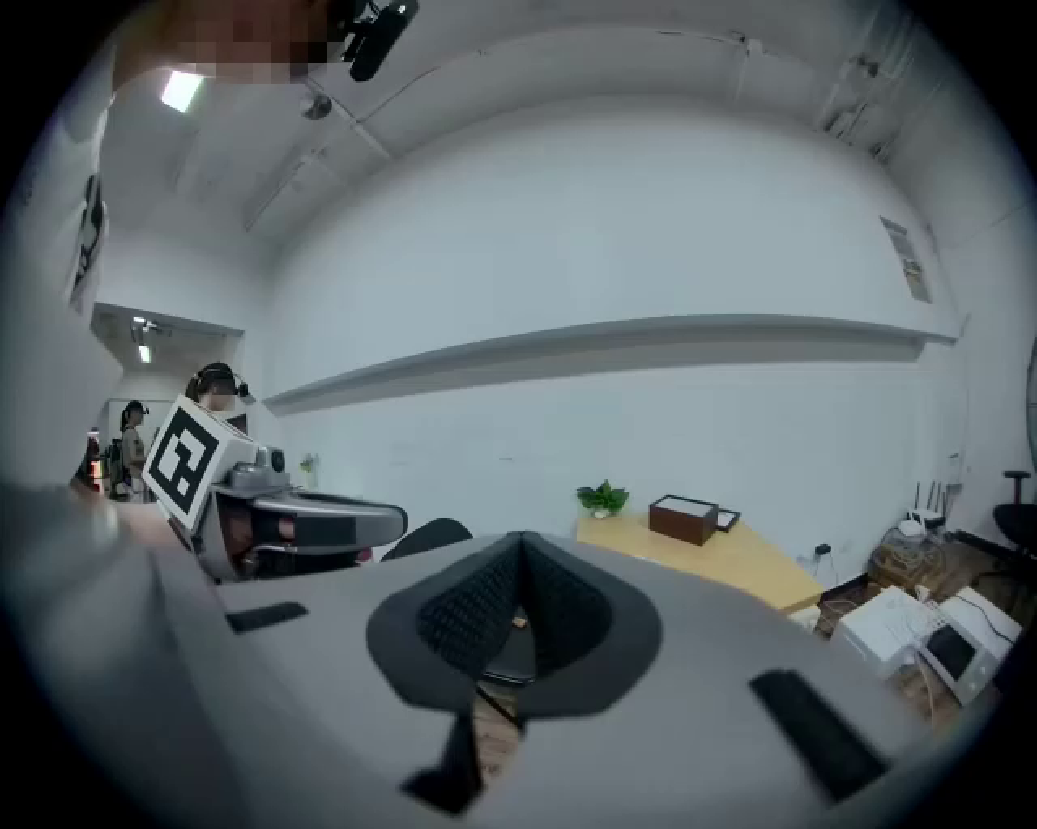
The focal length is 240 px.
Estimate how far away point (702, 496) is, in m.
0.869
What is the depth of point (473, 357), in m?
1.148
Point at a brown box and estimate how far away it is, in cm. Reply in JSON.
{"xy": [689, 522], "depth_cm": 64.4}
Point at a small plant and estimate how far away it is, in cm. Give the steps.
Pixel: (603, 502)
Edge pixels: (583, 505), (625, 492)
Apparent size = √((625 - 583)² + (505 - 492)²) = 44 px
True size ≈ 18.1 cm
Distance from the camera = focal length · true size / apparent size = 240 · 18.1 / 44 = 98.7 cm
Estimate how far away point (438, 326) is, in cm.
103.0
